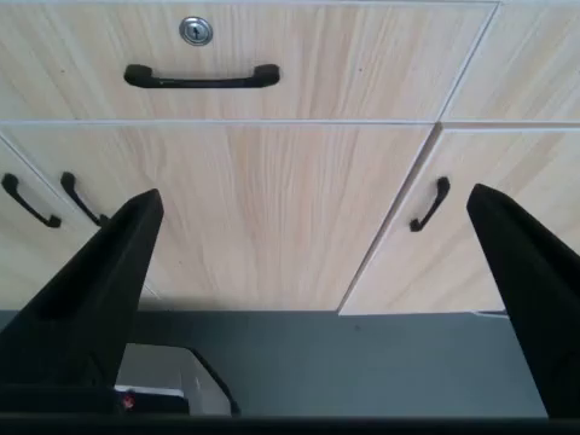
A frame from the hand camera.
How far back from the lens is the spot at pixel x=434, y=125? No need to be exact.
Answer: 17 in
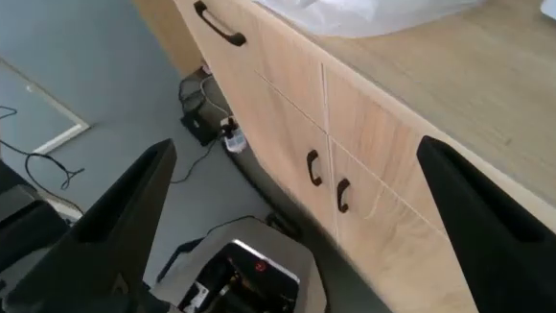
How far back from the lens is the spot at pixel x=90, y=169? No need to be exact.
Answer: 56 in
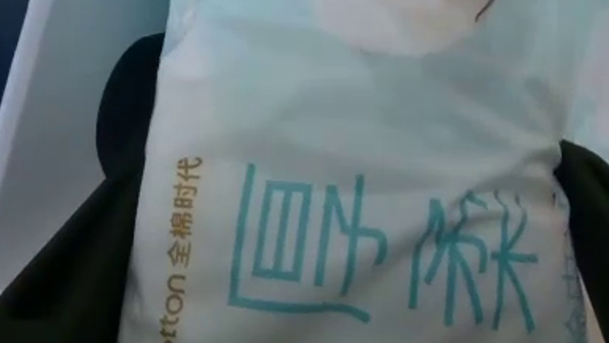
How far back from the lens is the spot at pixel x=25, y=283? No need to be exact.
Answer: 3 in
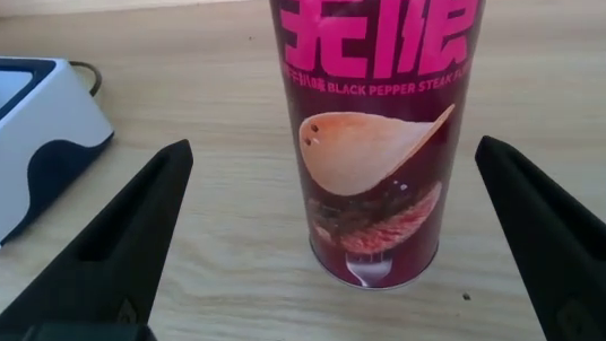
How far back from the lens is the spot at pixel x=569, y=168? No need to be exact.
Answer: 8 in
